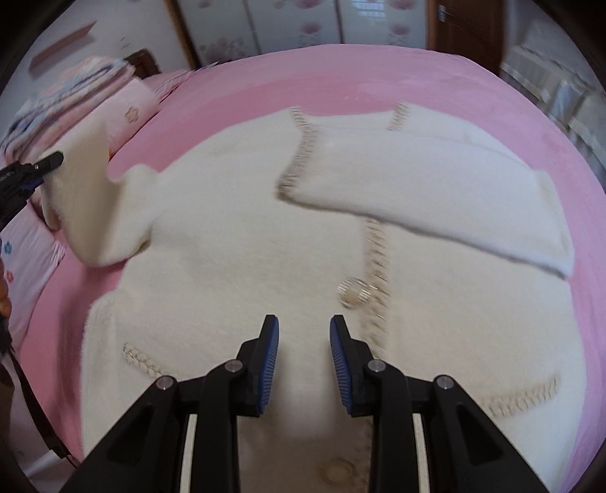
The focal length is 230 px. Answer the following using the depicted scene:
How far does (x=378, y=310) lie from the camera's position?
0.518ft

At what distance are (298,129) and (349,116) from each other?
0.090 meters

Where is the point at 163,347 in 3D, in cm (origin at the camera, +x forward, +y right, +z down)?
(16.8, -12.5, 7.8)

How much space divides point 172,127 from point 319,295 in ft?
2.045

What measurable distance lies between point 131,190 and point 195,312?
10.07 inches

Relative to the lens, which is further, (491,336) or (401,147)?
(401,147)

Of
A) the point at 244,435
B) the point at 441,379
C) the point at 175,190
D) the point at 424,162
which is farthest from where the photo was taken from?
the point at 175,190

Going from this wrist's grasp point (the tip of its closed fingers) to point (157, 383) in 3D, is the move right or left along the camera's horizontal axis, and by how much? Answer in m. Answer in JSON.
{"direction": "left", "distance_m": 0.054}

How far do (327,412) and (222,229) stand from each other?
0.190 meters

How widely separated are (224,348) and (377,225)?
16.4 cm

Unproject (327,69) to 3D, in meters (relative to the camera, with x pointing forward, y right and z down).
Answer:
(0.529, 0.074, -0.587)

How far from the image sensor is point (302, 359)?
0.150 meters

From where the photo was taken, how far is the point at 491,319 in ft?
0.443

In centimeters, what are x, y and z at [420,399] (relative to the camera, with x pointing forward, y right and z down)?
(6.3, 4.1, 4.8)

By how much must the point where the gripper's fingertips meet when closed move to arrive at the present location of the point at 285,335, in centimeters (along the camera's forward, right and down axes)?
(3.2, -1.4, 1.8)

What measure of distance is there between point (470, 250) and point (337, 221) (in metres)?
0.127

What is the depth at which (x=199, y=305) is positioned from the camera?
0.613 ft

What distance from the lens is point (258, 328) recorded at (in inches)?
6.59

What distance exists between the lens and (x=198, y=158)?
315mm

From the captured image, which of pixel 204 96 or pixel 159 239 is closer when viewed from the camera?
pixel 159 239

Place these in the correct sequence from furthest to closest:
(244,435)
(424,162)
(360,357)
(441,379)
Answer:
(424,162) → (244,435) → (360,357) → (441,379)

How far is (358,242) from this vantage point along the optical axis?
19.1cm

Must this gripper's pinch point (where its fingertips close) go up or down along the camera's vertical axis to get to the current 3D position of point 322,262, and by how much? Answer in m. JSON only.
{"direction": "up", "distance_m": 0.035}

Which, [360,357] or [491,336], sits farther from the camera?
[491,336]

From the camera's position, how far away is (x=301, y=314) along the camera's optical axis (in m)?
0.168

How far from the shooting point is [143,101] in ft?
1.838

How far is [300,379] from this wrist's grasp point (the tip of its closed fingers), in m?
0.046
